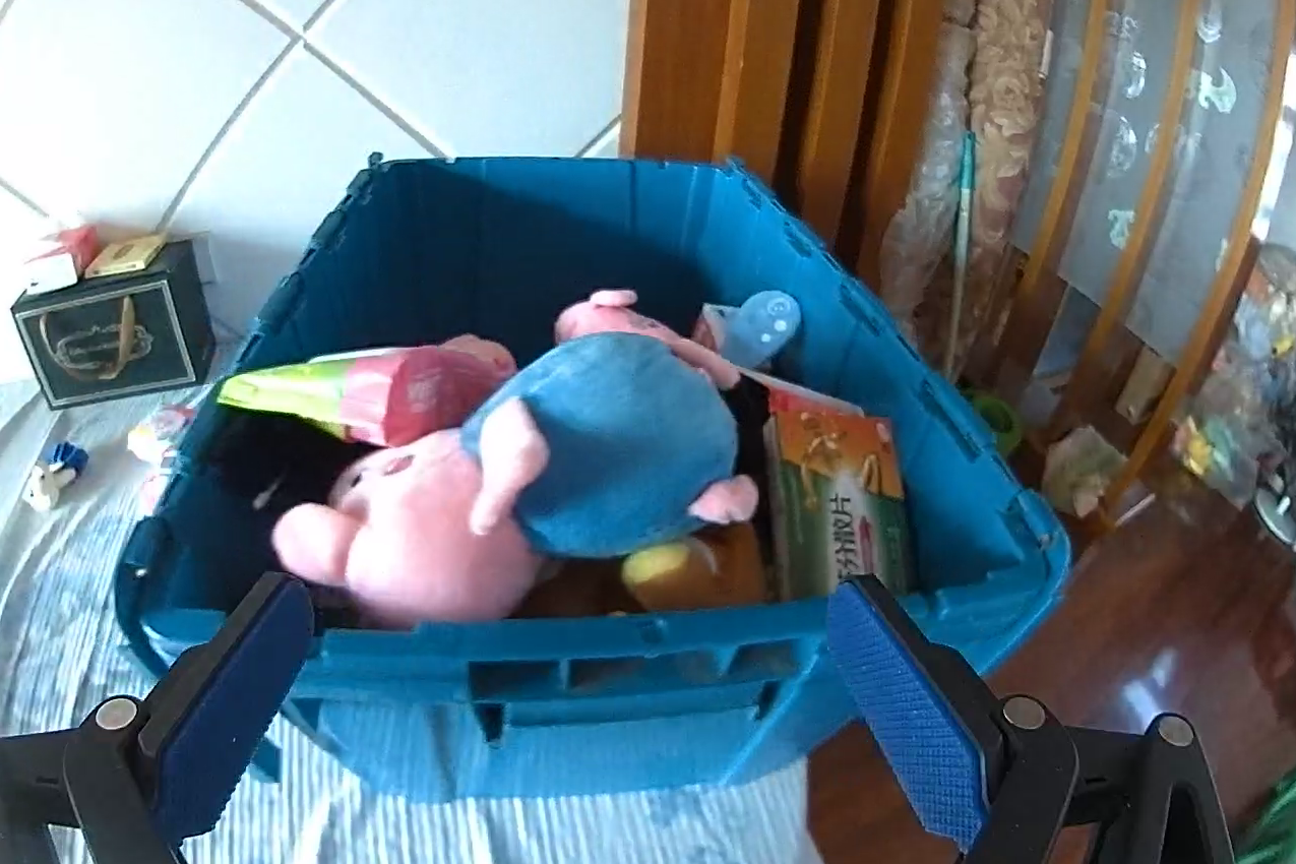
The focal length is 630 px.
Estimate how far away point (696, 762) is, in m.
0.332
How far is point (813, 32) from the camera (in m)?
0.708
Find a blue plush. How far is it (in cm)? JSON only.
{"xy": [636, 428], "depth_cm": 22.9}
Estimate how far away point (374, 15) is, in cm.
66.1
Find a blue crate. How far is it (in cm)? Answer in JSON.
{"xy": [433, 249], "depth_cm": 66.7}
